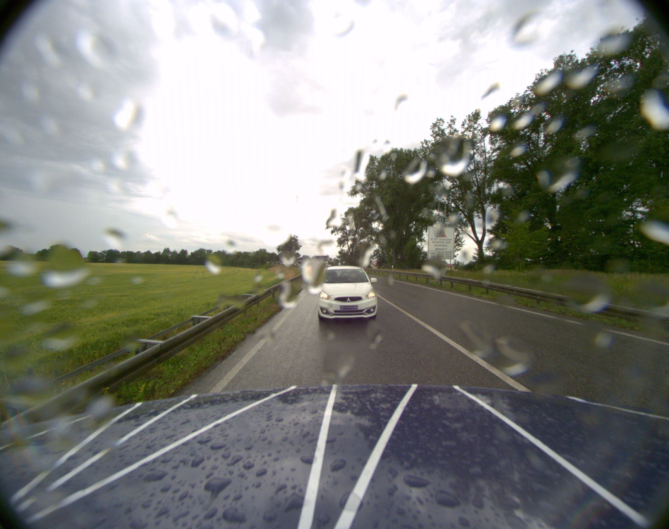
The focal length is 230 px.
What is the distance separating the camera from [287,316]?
305 inches

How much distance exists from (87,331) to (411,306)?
1158 centimetres

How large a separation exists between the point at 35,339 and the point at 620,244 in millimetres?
44258

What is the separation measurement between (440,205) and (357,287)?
50.4 metres

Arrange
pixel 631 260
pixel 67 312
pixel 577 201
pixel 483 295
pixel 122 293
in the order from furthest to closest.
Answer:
pixel 577 201, pixel 631 260, pixel 122 293, pixel 67 312, pixel 483 295

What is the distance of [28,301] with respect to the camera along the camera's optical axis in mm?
15353

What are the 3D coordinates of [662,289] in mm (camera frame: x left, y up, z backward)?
(-15371, -1033, -11038)

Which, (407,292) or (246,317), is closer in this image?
(246,317)

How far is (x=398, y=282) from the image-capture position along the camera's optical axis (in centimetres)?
1951

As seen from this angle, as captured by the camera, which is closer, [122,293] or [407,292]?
[407,292]

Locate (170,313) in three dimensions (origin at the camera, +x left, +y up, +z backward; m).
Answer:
(8.19, -2.28, -11.64)

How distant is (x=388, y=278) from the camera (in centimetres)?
2478

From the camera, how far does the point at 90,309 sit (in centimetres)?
1264

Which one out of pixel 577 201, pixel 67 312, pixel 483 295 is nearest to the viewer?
pixel 483 295

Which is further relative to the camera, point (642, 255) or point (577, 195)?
point (577, 195)

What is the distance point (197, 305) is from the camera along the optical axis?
13478mm

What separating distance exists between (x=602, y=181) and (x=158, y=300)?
146 feet

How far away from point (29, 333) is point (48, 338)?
2263mm

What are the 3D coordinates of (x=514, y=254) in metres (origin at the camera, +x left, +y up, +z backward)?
(-14.41, 1.01, -18.98)

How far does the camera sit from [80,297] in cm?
1688

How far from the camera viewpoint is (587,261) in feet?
88.9

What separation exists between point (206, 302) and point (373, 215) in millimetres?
48189

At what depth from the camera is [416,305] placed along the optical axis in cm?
900
